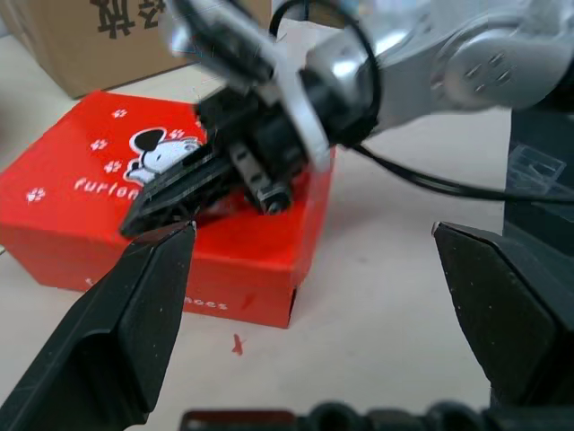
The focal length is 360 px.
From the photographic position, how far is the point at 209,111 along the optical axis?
191mm

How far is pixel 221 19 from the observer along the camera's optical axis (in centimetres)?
13.4

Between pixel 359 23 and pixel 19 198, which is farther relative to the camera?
pixel 19 198

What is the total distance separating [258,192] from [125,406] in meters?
0.13

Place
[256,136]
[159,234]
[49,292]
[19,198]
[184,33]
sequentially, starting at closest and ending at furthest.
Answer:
[159,234] → [184,33] → [256,136] → [19,198] → [49,292]

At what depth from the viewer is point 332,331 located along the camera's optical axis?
0.24 metres

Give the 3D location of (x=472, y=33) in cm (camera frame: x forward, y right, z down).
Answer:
(16.8, 8.9, -8.8)

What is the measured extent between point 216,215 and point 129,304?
0.15 metres

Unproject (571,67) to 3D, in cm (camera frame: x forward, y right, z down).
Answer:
(17.8, 14.5, -7.5)

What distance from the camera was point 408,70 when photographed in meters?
0.18

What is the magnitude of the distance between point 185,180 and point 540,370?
172mm

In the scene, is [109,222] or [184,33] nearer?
[184,33]

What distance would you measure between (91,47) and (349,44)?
0.37 metres

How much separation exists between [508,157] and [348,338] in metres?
0.29

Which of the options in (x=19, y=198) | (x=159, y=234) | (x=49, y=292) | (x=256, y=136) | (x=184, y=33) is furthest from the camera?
(x=49, y=292)

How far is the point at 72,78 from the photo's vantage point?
41.7 centimetres

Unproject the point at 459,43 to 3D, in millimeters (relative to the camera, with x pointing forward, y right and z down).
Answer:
(171, 85, -85)

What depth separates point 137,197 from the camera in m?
0.20

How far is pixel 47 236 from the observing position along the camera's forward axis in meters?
0.20

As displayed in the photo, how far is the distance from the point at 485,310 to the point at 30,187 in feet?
0.82

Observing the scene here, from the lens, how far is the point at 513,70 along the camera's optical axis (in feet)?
0.58

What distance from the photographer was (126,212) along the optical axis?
0.676 feet

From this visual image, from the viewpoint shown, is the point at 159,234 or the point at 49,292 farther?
the point at 49,292
